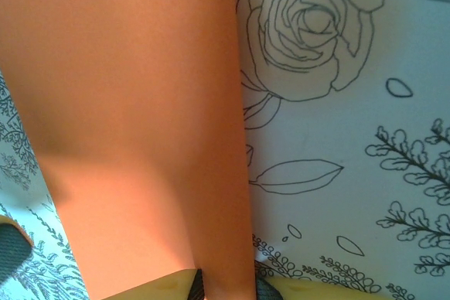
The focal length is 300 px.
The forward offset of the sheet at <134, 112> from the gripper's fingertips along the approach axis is 0.8 cm.
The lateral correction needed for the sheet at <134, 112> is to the left.
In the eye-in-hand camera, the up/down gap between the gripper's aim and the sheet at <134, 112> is 5.1 cm up.
